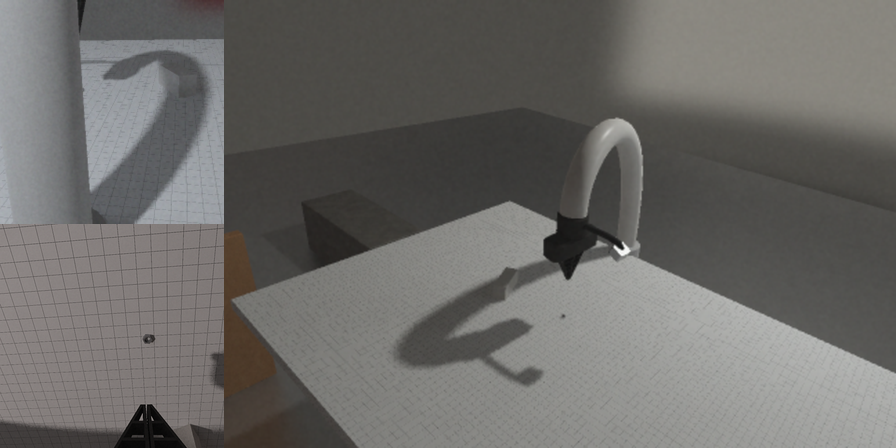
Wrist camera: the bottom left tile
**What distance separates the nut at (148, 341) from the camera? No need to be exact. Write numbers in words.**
Two hundred forty-four millimetres

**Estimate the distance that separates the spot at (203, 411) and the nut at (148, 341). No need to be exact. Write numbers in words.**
One hundred thirty-six millimetres

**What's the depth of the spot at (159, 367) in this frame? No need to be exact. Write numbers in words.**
Two hundred sixty-one millimetres

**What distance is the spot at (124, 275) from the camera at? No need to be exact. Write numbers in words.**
Two hundred sixteen millimetres

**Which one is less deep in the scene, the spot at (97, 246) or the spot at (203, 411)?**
The spot at (97, 246)

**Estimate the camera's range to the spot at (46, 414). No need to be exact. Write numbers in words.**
Three hundred nineteen millimetres

